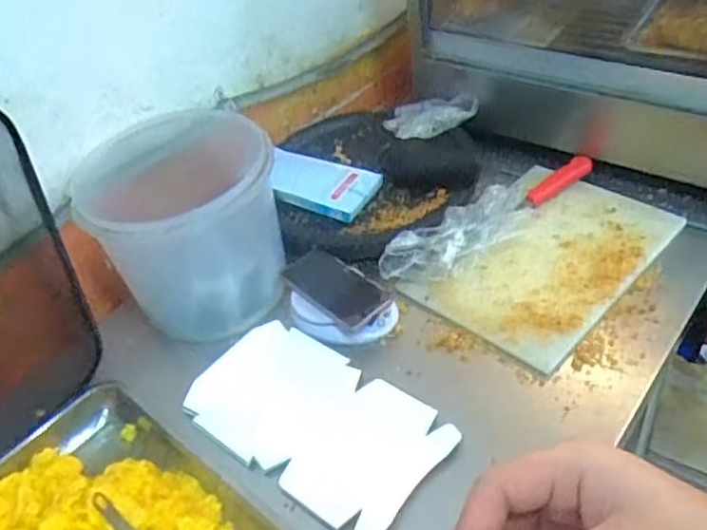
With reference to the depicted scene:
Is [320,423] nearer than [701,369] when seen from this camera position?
Yes

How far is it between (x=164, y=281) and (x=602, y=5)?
3.004ft

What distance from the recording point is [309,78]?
3.960 feet

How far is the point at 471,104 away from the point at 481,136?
54mm

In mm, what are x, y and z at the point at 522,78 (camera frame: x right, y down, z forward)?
(267, -296, 1086)

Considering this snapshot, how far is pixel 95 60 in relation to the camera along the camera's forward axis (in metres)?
0.908

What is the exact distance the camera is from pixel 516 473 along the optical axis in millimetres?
298

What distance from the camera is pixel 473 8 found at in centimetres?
126.2

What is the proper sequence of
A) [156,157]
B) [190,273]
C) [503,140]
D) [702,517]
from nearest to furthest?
[702,517] < [190,273] < [156,157] < [503,140]

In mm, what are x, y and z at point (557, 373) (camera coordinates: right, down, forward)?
(246, 131, 826)

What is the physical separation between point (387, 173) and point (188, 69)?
1.144 feet

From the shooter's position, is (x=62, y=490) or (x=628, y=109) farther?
(x=628, y=109)

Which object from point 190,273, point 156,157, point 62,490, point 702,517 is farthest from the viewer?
point 156,157

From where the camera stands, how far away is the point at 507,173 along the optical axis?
1123mm

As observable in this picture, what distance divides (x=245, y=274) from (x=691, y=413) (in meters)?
0.904

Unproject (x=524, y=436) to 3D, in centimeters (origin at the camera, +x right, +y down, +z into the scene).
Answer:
(19.5, 19.7, 78.6)

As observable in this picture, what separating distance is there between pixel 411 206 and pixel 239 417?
0.422 m

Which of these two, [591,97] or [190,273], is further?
[591,97]

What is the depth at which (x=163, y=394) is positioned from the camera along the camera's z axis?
3.252 ft

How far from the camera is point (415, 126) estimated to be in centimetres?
116.1

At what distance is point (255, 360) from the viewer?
0.900m

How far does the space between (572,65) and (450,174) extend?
245 mm

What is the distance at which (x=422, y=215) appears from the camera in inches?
40.81
